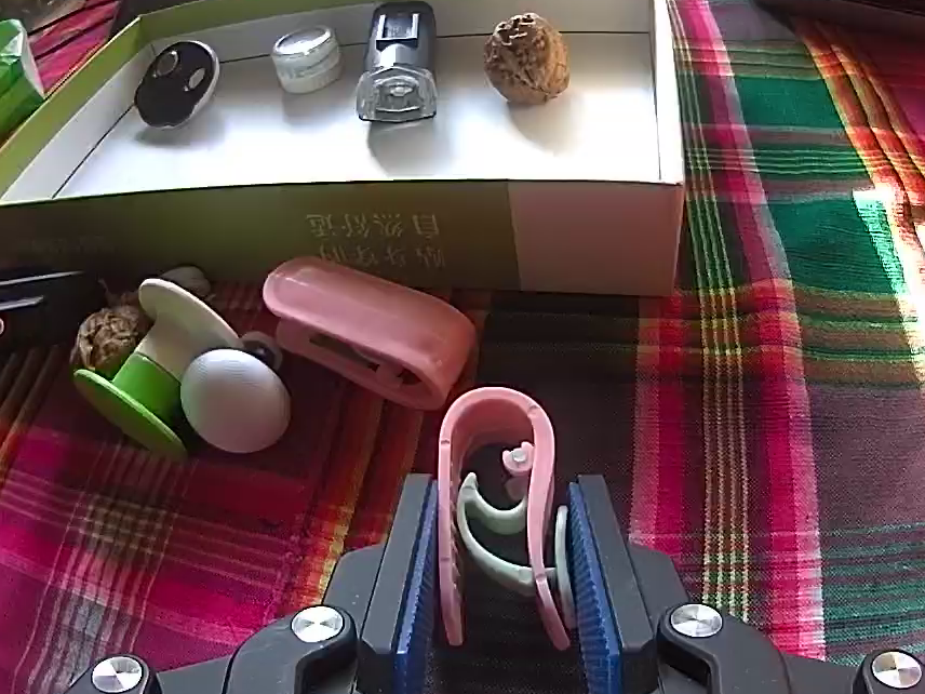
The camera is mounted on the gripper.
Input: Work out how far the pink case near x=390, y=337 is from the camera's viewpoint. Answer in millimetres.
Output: The pink case near x=390, y=337 sits about 137 mm away.
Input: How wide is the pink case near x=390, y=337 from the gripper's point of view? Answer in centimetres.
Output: Somewhere near 2.3 cm.
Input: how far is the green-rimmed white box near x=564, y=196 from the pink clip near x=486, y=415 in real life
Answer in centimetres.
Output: Approximately 4.9 cm.
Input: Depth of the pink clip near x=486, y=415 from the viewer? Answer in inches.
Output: Somewhere near 5.1 in.
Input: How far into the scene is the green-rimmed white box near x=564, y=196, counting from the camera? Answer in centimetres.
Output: Estimated at 14.0 cm.
